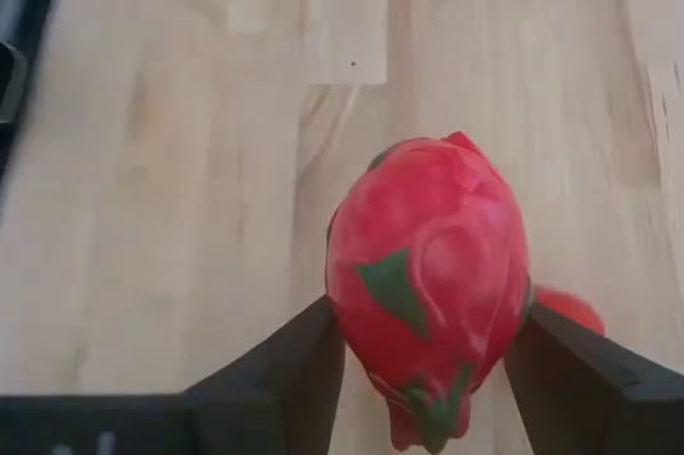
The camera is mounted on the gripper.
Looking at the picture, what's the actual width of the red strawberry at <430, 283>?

about 4.3 centimeters

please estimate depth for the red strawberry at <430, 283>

about 7.9 centimeters

